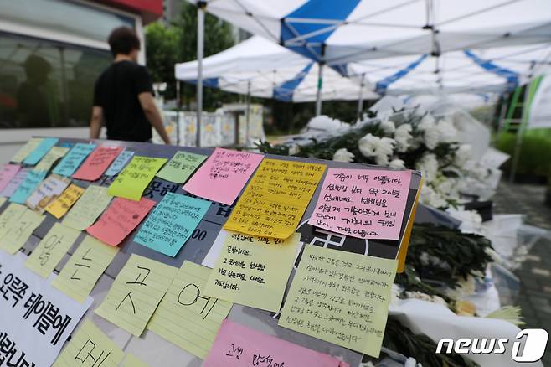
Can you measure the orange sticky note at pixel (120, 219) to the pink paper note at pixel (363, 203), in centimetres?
26.5 cm
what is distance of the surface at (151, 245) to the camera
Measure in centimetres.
About 36.1 cm from the camera.
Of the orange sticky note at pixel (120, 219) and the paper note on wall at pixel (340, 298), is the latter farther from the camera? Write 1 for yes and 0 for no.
0
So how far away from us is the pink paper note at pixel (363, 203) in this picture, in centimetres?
I'd estimate 30.5 cm.
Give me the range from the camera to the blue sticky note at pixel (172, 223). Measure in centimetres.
That's 36.6 cm.
